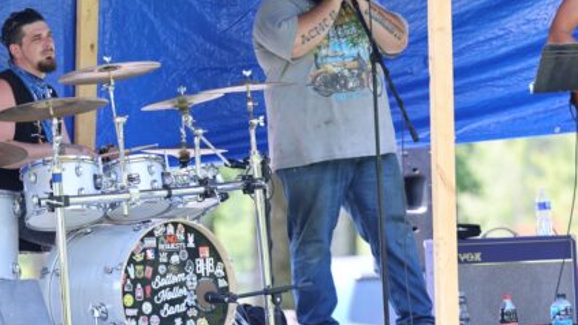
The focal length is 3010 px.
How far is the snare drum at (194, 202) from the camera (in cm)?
1271.8
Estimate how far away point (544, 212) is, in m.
15.30
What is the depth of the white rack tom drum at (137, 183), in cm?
1257.2
